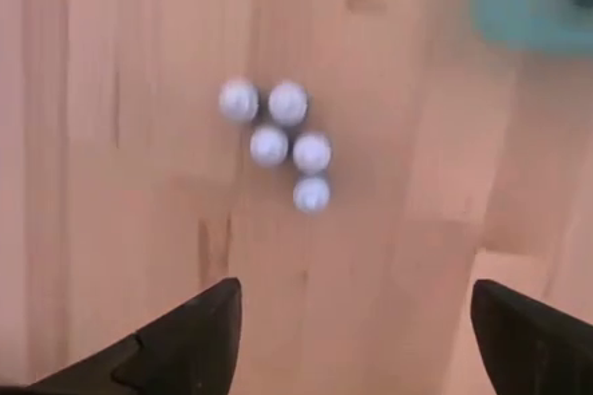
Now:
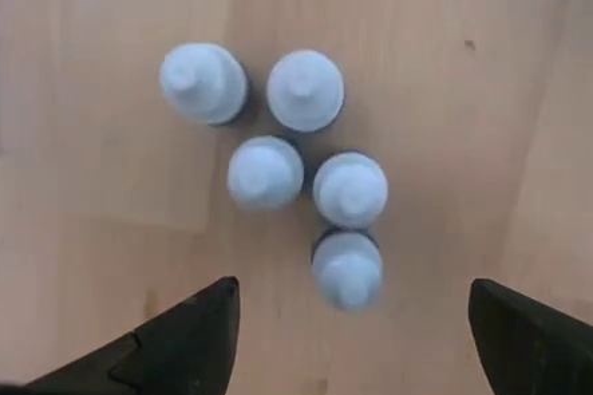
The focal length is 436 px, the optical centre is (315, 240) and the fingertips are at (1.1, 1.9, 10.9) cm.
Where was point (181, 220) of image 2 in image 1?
[220, 176]
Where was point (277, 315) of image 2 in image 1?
[276, 228]
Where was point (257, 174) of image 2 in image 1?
[264, 148]
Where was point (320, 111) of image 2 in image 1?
[295, 114]
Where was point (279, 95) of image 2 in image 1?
[275, 106]
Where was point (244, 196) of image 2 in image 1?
[257, 160]
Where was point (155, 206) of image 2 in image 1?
[206, 168]
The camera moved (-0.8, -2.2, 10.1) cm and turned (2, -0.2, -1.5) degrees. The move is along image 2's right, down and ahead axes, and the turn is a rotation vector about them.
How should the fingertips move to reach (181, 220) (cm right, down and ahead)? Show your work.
In image 1: (220, 176)
Lens distortion: small
Corrected for the turn = (220, 176) rotated by (-2, 0.2, 1.5) degrees = (224, 189)
Shift in x = 224 - 181 = 43 px
Pixels from centre = 224 - 315 = -91 px
Depth = (focal length * move right - pixels from centre * move ahead) / shift = (436 * (-0.8) - (-91) * 10.1) / 43 = (-348.8 - (-919.1)) / 43 = 570.3 / 43 = 13.3 cm
Right of the camera = (x - centre x) * depth / focal length = (181 - 315) * 13.3 / 436 = -4.1 cm
Down from the camera = (y - centre y) * depth / focal length = (220 - 240) * 13.3 / 436 = -0.6 cm
Offset = (right, down, depth) - fingertips = (-4.1, -0.6, 13.3) - (1.1, 1.9, 10.9) = (-5.2, -2.5, 2.4) cm
Would closing now pinch that exact spot? no
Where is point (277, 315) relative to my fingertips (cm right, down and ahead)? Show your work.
In image 1: (276, 228)
Lens distortion: small
Corrected for the turn = (276, 228) rotated by (-2, 0.2, 1.5) degrees = (278, 242)
Shift in y = 242 - 315 = -73 px
Pixels from centre = 242 - 240 = 2 px
Depth = (focal length * move down - pixels from centre * move ahead) / shift = (436 * (-2.2) - 2 * 10.1) / (-73) = (-959.2 - 20.2) / (-73) = -979.4 / (-73) = 13.4 cm
Right of the camera = (x - centre x) * depth / focal length = (277 - 315) * 13.4 / 436 = -1.2 cm
Down from the camera = (y - centre y) * depth / focal length = (315 - 240) * 13.4 / 436 = 2.3 cm
Offset = (right, down, depth) - fingertips = (-1.2, 2.3, 13.4) - (1.1, 1.9, 10.9) = (-2.3, 0.4, 2.5) cm
Would closing now pinch that exact spot? no
